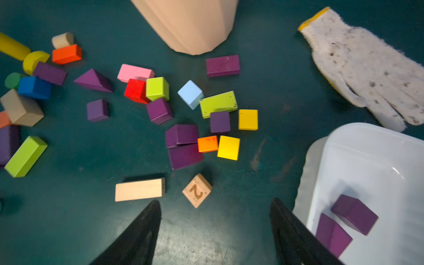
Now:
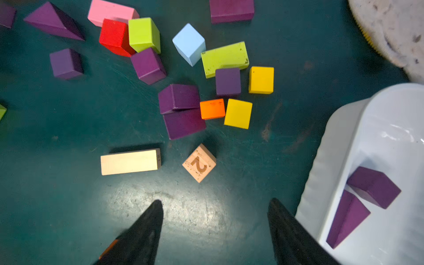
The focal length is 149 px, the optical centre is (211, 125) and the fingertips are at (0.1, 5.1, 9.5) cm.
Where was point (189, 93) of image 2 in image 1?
[189, 131]
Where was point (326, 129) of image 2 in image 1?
[306, 159]
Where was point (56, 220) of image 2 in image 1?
[71, 244]
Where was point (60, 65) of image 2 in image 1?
[93, 112]
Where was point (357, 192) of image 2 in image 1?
[341, 218]
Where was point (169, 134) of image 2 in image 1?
[172, 165]
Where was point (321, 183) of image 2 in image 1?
[304, 208]
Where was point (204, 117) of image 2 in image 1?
[201, 150]
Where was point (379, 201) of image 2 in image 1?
[359, 227]
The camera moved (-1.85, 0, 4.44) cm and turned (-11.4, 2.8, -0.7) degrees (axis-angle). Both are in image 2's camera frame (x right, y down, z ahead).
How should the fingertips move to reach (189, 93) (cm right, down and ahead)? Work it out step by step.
In image 1: (189, 131)
Lens distortion: small
Corrected for the turn = (189, 131) rotated by (11.4, -2.8, 0.7) degrees = (181, 101)
Parallax in x = 181 − 189 = -8 px, too small to triangulate
Depth ≈ 20.0 cm
Right of the camera ≈ -3.1 cm
Down from the camera ≈ -4.0 cm
From the fingertips = (right, down, depth) − fingertips = (-3.1, -4.0, 20.0) − (0.1, 5.1, 9.5) = (-3.2, -9.1, 10.5) cm
Between the fingers? no
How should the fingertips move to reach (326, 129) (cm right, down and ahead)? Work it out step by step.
In image 1: (306, 159)
Lens distortion: small
Corrected for the turn = (306, 159) rotated by (11.4, -2.8, 0.7) degrees = (294, 129)
Parallax in x = 294 − 326 = -32 px
Pixels from centre = 294 − 211 = 83 px
Depth = (focal length × move right − pixels from centre × move ahead) ÷ parallax = (149 × (-1.85) − 83 × 4.44) ÷ (-32) = (-275.65 − 368.52) ÷ (-32) = -644.17 ÷ (-32) = 20.1 cm
Right of the camera = (x − centre x) × depth ÷ focal length = (326 − 211) × 20.1 ÷ 149 = 15.5 cm
Down from the camera = (y − centre y) × depth ÷ focal length = (129 − 125) × 20.1 ÷ 149 = 0.5 cm
From the fingertips = (right, down, depth) − fingertips = (15.5, 0.5, 20.1) − (0.1, 5.1, 9.5) = (15.4, -4.6, 10.6) cm
Between the fingers? no
